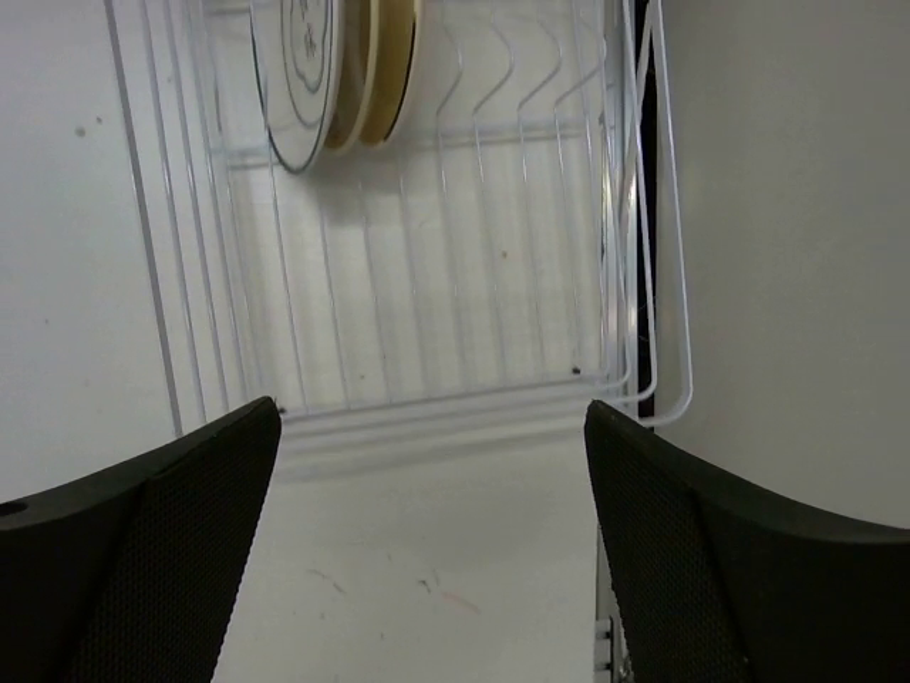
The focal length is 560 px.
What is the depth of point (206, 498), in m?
0.105
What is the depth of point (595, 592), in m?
0.471
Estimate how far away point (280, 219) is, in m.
0.416
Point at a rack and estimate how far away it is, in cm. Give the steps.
Pixel: (434, 283)
Endpoints: (144, 229), (676, 191)
Size in the image = sqrt((676 - 144)^2 + (229 - 191)^2) = 533 px
Physical size ≈ 40.7 cm
Distance from the camera = focal length * physical size / size in the image = 560 * 40.7 / 533 = 42.8 cm
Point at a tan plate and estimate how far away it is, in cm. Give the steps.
Pixel: (400, 22)
Endpoints: (377, 70), (413, 76)
Size in the image = sqrt((413 - 377)^2 + (76 - 70)^2) = 36 px
Physical size ≈ 2.0 cm
Distance from the camera = focal length * physical size / size in the image = 560 * 2.0 / 36 = 31.1 cm
